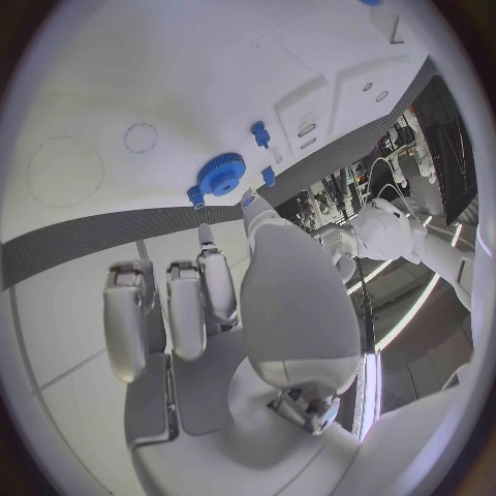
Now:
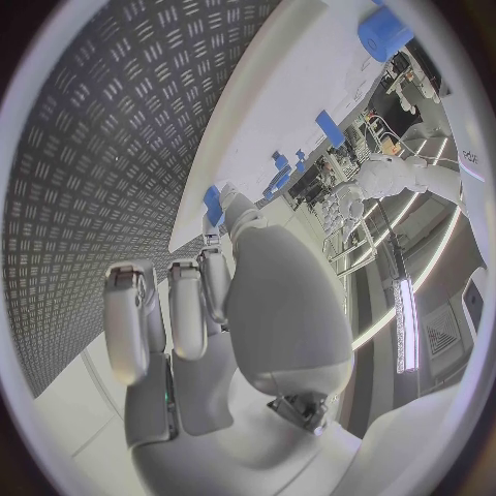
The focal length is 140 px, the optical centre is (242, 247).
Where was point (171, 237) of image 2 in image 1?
out of view
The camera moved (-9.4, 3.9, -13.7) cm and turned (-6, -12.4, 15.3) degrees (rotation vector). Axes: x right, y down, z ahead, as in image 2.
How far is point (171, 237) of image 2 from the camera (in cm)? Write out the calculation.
In image 1: out of view, so can't triangulate
Depth ≈ 15.8 cm
